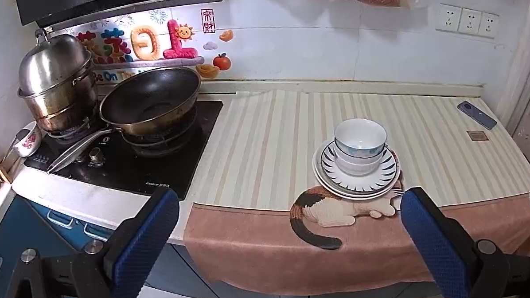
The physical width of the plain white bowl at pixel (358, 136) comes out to 109mm.
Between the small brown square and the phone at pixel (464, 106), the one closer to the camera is the small brown square.
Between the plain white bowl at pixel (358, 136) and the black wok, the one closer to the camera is the plain white bowl.
